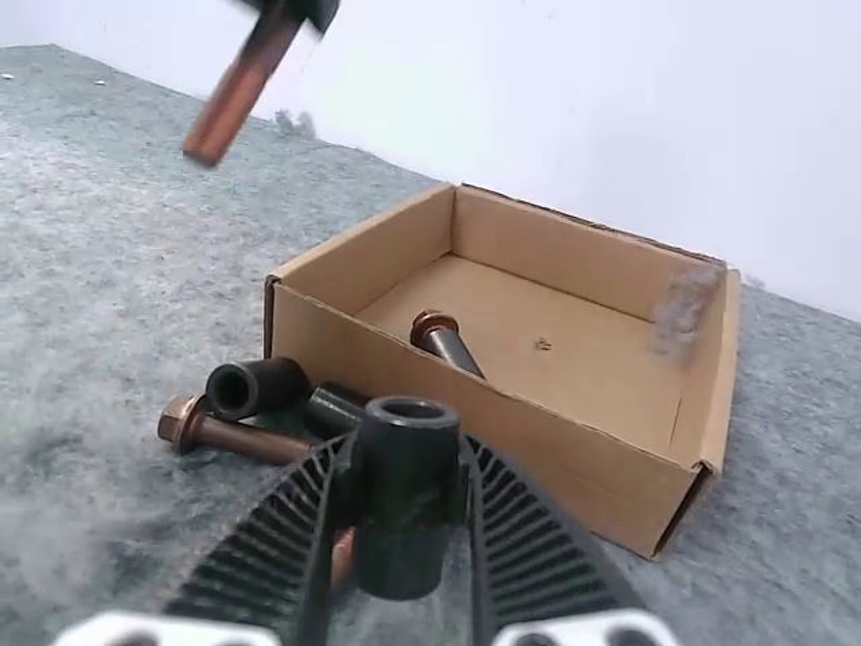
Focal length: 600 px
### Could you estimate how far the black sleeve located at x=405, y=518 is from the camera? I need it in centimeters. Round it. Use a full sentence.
The distance between the lens and the black sleeve located at x=405, y=518 is 11 cm.

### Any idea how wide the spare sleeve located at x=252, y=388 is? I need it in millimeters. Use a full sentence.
Width-wise, the spare sleeve located at x=252, y=388 comes in at 17 mm.

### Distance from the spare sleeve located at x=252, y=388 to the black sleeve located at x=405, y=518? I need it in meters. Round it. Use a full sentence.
The spare sleeve located at x=252, y=388 lies at a distance from the black sleeve located at x=405, y=518 of about 0.10 m.

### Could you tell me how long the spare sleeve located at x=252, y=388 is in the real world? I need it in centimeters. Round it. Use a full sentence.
In the real world, the longest dimension of the spare sleeve located at x=252, y=388 is about 4 cm.

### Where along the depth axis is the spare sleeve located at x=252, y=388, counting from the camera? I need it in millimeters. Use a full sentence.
Measured from the camera, the spare sleeve located at x=252, y=388 is 188 mm away.

